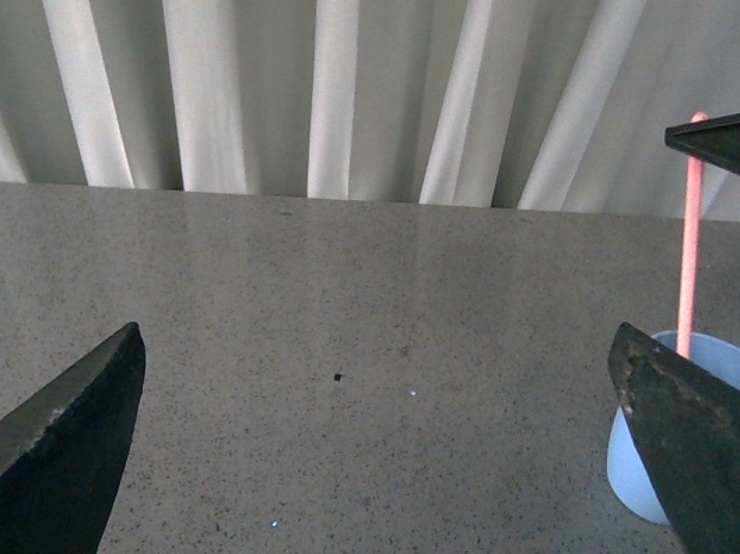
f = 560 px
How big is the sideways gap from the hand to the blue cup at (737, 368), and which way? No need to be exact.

It comes to 0.24 m right.

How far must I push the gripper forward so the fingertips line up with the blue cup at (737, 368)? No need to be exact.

Something like 0.16 m.

